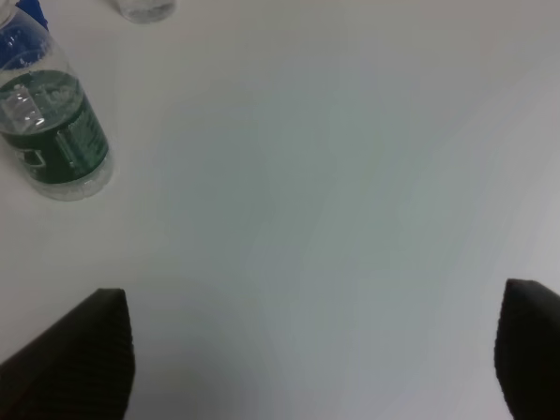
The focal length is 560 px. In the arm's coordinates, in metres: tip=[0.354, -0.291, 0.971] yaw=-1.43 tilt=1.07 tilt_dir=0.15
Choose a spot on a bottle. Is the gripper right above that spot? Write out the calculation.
Bottle: pixel (55, 139)
Where the gripper would land: below the picture
Gap right in the picture ≈ -0.156 m
Gap up in the picture ≈ 0.200 m
Picture right, in the arm's axes = (cos(yaw), sin(yaw)) = (cos(-1.43), sin(-1.43)) = (0.140, -0.990)
Picture up, in the arm's axes = (-sin(yaw), cos(yaw)) = (0.990, 0.140)
Move = gap right · picture right + gap up · picture up = -0.156 · (0.140, -0.990) + 0.200 · (0.990, 0.140) = (0.176, 0.182) m
Goal = tip + move = (0.354, -0.291) + (0.176, 0.182) = (0.530, -0.109) m
Distance to move = √(0.176² + 0.182²) = 0.253 m
Lined up (within 0.02 m)? 0.253 ≥ 0.02, so no
